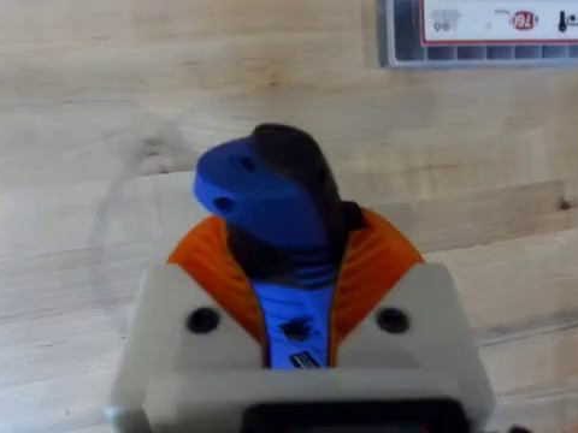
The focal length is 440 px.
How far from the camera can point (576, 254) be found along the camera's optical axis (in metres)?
0.415

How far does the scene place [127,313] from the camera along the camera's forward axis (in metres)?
0.335

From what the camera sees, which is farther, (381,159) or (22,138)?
(381,159)

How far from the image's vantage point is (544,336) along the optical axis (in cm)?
41.3

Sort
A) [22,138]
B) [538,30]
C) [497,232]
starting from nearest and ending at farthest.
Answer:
[22,138]
[538,30]
[497,232]

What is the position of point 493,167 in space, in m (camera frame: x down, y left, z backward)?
(-0.043, -0.181, -0.391)

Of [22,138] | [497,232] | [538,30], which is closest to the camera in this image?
[22,138]

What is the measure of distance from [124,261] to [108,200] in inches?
1.87

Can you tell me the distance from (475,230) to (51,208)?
345 mm

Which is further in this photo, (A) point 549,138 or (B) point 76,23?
(A) point 549,138

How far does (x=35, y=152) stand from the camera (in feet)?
1.037

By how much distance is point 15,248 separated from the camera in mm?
317

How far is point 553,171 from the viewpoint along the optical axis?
1.327 feet

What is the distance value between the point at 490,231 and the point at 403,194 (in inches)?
3.56

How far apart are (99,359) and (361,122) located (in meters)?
0.277

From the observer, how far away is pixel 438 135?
37.9cm

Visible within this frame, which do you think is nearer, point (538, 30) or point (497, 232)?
point (538, 30)

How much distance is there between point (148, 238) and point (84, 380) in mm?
116

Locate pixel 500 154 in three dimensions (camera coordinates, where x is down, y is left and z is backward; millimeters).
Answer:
(-55, -188, -392)

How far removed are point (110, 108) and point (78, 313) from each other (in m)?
0.154

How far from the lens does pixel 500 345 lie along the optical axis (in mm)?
403

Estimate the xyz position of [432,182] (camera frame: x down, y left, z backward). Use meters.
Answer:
(-0.030, -0.124, -0.380)

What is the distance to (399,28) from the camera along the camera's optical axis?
331mm
